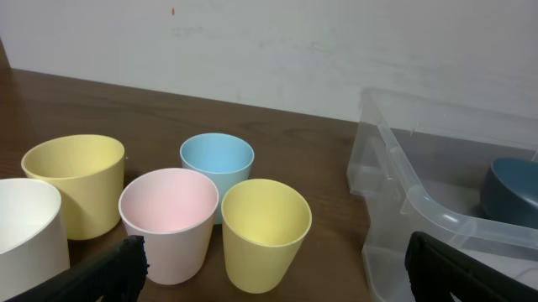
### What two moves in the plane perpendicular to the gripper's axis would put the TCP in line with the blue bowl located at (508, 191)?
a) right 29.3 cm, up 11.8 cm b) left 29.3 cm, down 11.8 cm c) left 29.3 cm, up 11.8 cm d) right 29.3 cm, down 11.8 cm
d)

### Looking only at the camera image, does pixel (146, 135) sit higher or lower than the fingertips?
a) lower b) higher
b)

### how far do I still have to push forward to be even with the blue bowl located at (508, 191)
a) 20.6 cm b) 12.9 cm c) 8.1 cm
a)

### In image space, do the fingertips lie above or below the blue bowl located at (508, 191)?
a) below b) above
a)

